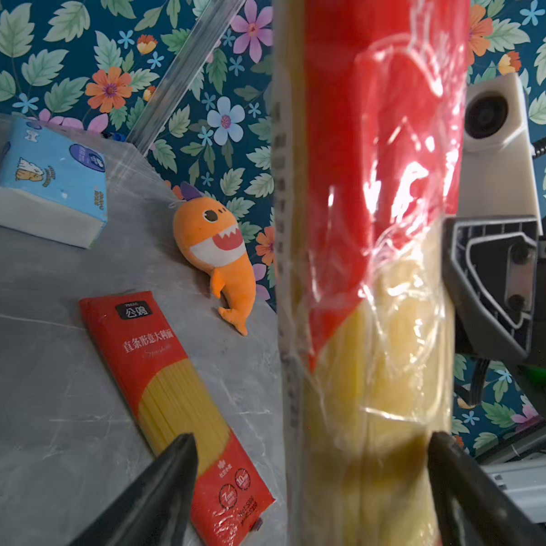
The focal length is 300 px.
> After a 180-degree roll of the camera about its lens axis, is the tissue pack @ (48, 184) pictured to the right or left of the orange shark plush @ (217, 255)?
right
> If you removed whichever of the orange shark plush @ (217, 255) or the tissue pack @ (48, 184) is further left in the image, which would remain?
the orange shark plush
